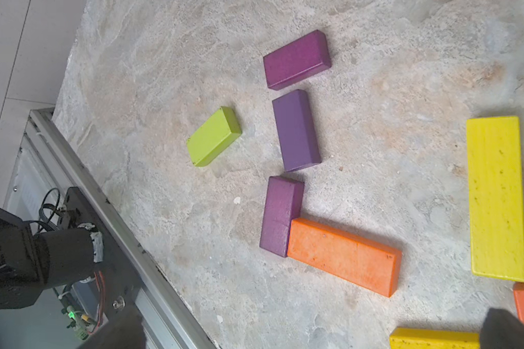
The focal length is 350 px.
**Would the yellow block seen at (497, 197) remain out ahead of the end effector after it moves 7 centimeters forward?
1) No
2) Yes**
2)

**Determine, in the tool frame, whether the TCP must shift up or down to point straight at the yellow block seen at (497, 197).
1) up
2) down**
2)

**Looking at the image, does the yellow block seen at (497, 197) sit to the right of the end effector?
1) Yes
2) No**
1)

